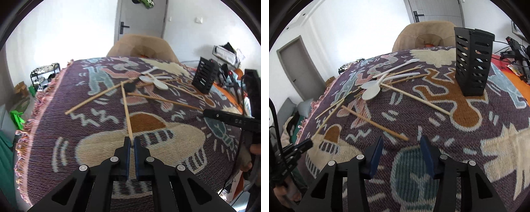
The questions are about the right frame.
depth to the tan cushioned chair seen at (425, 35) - 0.52 m
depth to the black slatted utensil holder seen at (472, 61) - 0.11 m
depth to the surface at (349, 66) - 1.61 m
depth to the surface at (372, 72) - 0.33 m
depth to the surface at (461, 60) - 0.14 m
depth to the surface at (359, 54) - 1.61 m
